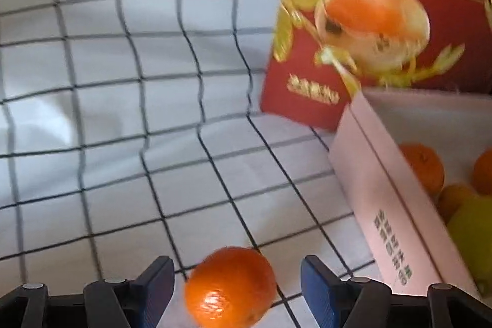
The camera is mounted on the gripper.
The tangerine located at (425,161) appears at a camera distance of 9.5 in.
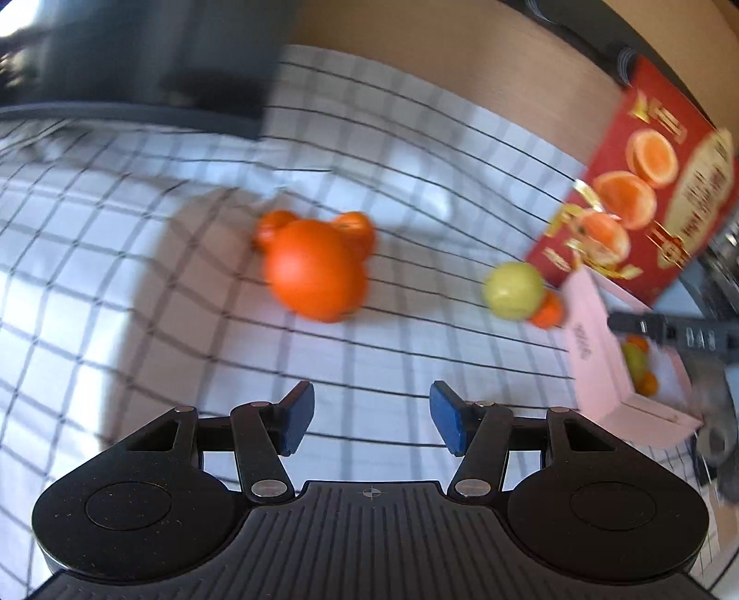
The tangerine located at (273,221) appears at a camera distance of 10.9 in.
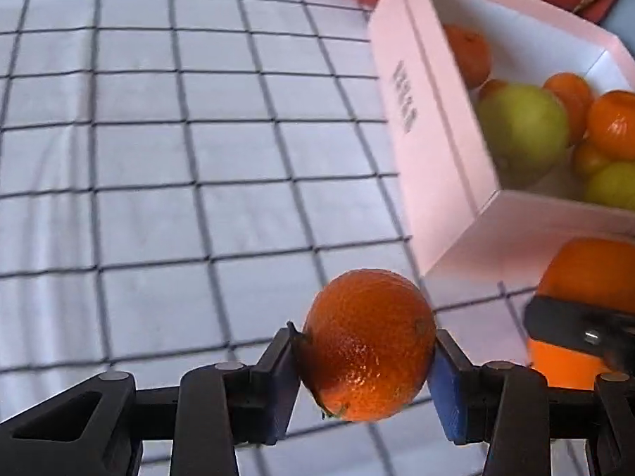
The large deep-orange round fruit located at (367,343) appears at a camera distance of 5.0 in.
